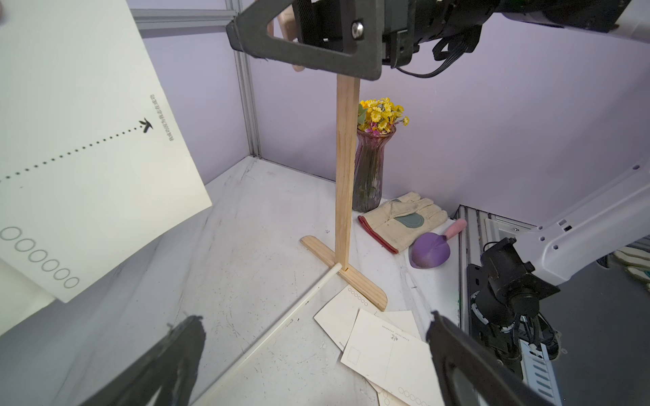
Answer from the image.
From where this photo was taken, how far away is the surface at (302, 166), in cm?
84.5 centimetres
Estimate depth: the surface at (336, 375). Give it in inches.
13.7 inches
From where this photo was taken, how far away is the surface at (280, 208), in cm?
63.1 centimetres
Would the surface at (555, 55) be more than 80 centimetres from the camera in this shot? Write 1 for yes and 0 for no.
0
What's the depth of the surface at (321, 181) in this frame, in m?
0.734 metres
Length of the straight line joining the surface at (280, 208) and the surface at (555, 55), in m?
0.661 metres
